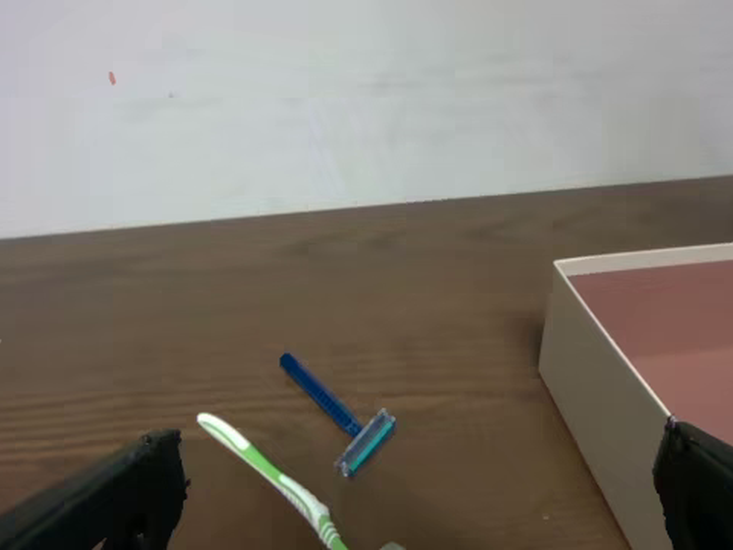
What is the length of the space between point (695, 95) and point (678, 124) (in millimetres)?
37

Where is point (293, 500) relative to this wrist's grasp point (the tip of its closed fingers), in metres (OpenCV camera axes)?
(-0.046, 0.087, 0.174)

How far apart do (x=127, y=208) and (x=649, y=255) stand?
1.799ft

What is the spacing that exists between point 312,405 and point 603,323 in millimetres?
208

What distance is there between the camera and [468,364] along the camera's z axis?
36.3 cm

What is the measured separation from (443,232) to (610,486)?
0.339m

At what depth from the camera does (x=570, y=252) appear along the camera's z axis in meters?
0.492

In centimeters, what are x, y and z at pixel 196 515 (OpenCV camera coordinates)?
(-9.2, 13.1, 27.8)

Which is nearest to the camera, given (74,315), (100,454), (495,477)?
(495,477)

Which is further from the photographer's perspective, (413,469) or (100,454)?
(100,454)

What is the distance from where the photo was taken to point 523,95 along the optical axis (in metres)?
0.561

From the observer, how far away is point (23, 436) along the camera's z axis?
33.9 centimetres

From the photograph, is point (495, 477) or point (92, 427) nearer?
point (495, 477)

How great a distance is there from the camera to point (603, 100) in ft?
1.874

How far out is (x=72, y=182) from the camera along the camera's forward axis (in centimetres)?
57.9

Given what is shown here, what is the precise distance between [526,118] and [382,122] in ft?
0.564

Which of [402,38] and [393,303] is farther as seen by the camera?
[402,38]

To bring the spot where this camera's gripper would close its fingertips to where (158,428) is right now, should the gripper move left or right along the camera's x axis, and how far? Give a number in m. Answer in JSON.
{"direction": "left", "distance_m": 0.143}

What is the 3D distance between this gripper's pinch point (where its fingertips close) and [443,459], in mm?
216

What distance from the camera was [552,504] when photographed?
261mm

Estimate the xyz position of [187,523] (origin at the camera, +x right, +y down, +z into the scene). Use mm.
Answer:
(-96, 134, 275)

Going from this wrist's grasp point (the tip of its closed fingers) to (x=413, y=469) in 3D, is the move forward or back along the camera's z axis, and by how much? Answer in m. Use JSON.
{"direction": "forward", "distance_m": 0.195}

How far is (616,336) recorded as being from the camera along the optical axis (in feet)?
1.106

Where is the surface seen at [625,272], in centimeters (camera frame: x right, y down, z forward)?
(16.9, -0.1, 30.8)

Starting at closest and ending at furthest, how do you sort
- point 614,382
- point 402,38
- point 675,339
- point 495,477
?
point 614,382 < point 495,477 < point 675,339 < point 402,38

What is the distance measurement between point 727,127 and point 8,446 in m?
0.803

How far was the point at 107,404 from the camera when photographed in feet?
1.178
